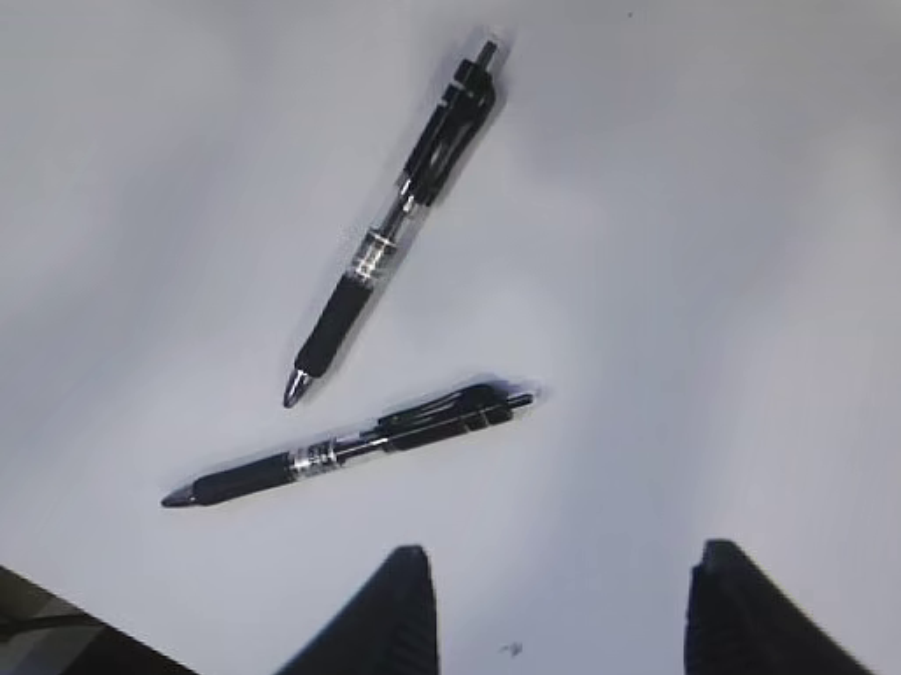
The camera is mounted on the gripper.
> sideways and vertical correction to aim the gripper at the pen near 465,106? I need it in inches.
1.0 in left / 1.6 in up
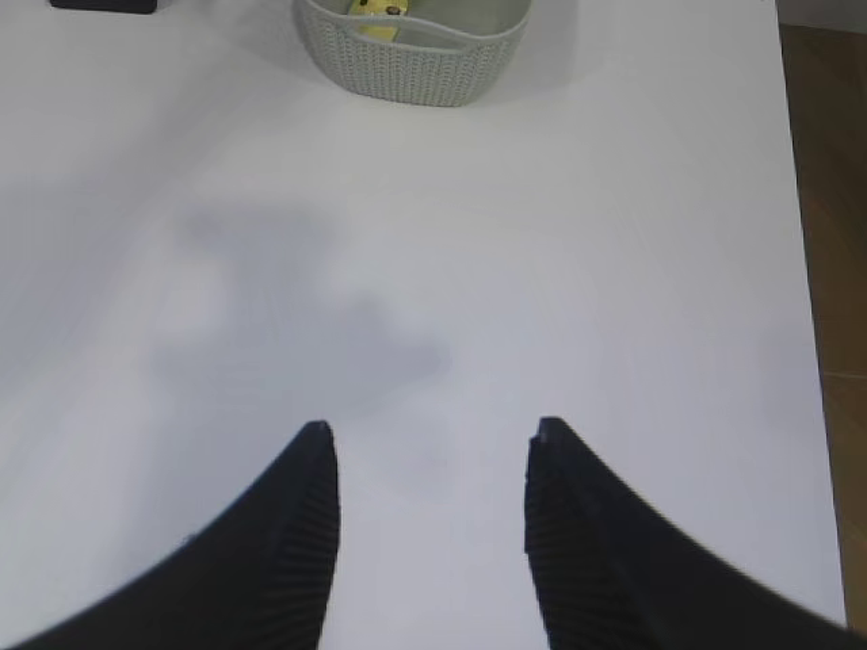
> sideways and vertical correction to aim the gripper at the basket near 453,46? I need it in inches.
0.8 in right / 1.8 in up
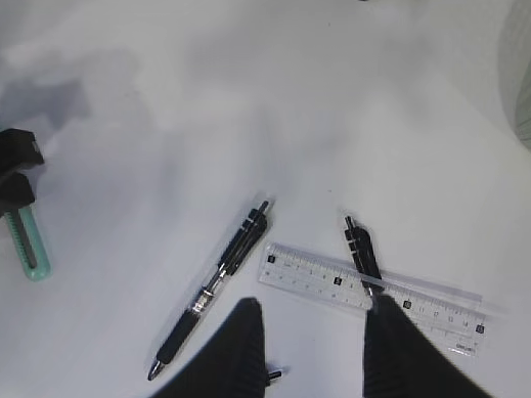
> sideways and vertical correction to aim the gripper at the ruler? I need it in inches.
3.9 in right / 5.6 in down
